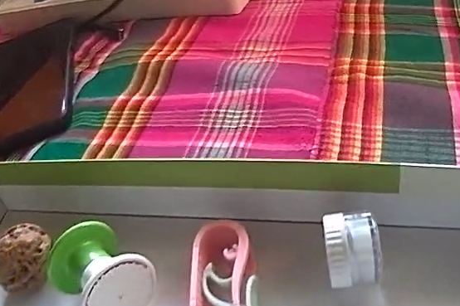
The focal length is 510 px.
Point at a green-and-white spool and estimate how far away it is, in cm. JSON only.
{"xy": [95, 274], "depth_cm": 16.6}
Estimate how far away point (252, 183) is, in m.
0.200
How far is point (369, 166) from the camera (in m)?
0.184
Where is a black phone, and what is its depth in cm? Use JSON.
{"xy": [27, 91], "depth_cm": 30.5}
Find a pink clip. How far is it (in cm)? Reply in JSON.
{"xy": [225, 279], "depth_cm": 18.5}
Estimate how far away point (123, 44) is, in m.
0.341
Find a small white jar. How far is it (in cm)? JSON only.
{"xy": [349, 250], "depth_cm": 17.5}
